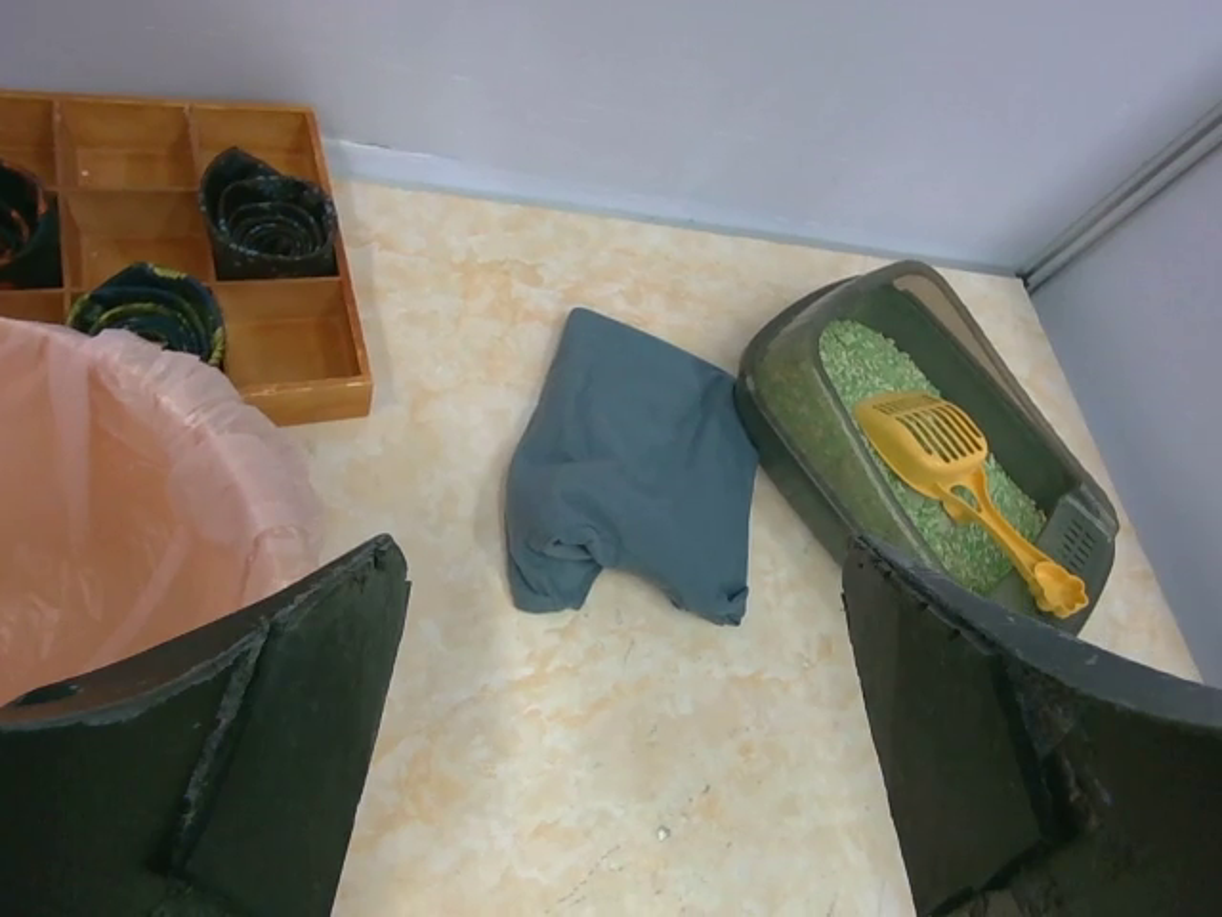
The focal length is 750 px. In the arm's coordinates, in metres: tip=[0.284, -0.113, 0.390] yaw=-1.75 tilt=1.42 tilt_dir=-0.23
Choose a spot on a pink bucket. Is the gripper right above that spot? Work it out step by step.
Pink bucket: at (117, 476)
Spot straight below the gripper: (431, 785)
Gap right in the image ≈ -0.153 m
Gap up in the image ≈ 0.081 m
Image right, in the arm's axes = (cos(yaw), sin(yaw)) = (cos(-1.75), sin(-1.75)) = (-0.178, -0.984)
Image up, in the arm's axes = (-sin(yaw), cos(yaw)) = (0.984, -0.178)
Move = gap right × image right + gap up × image up = -0.153 × (-0.178, -0.984) + 0.081 × (0.984, -0.178) = (0.107, 0.136) m
New position = tip + move = (0.284, -0.113) + (0.107, 0.136) = (0.391, 0.023) m
Length of the move = √(0.107² + 0.136²) = 0.173 m
Lined up (within 0.02 m)? 0.173 ≥ 0.02, so no
